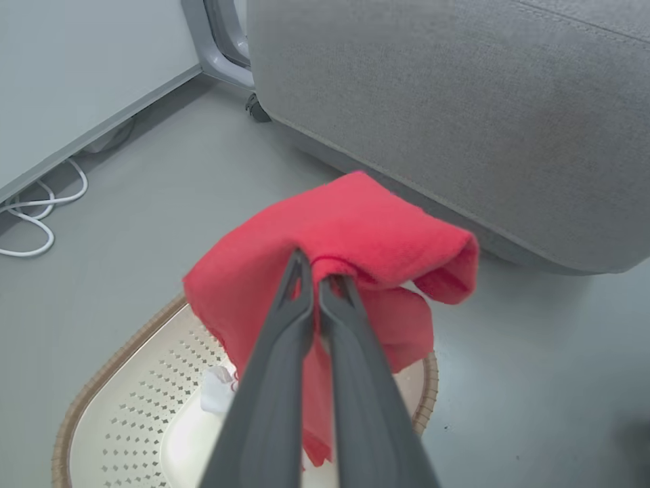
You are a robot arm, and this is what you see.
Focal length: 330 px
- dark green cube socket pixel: not found
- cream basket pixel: (122, 420)
